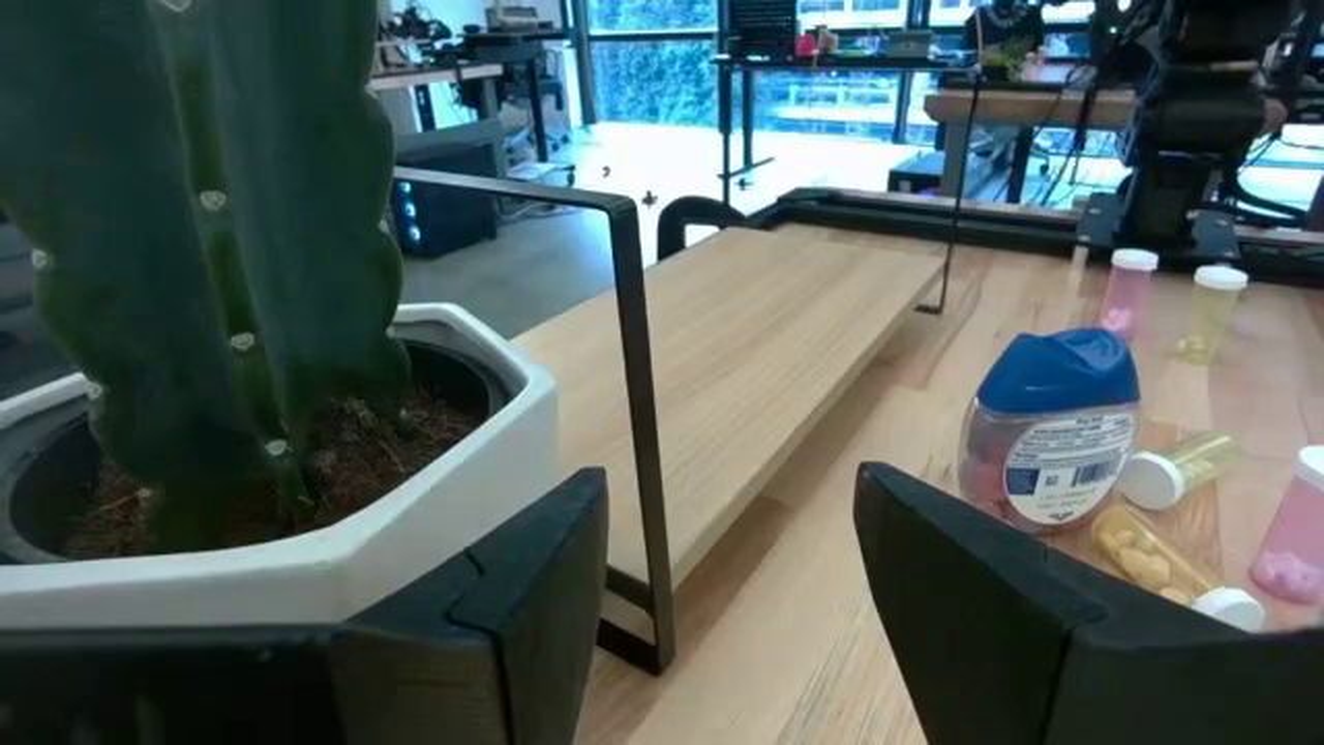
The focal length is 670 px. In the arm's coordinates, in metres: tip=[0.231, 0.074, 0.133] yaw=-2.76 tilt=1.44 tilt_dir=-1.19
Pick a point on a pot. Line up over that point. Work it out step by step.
Pot: at (290, 516)
Where the gripper would land: below the picture
Offset right in the picture: about -0.098 m
Offset up in the picture: about 0.033 m
Picture right, in the arm's axes = (cos(yaw), sin(yaw)) = (cos(-2.76), sin(-2.76)) = (-0.928, -0.372)
Picture up, in the arm's axes = (-sin(yaw), cos(yaw)) = (0.372, -0.928)
Move = offset right * picture right + offset up * picture up = -0.098 * (-0.928, -0.372) + 0.033 * (0.372, -0.928) = (0.103, 0.006) m
Target = tip + move = (0.231, 0.074) + (0.103, 0.006) = (0.334, 0.080) m
Distance to move = sqrt(0.103^2 + 0.006^2) = 0.103 m
Lined up before moving (within 0.02 m)? 0.103 >= 0.02, so no
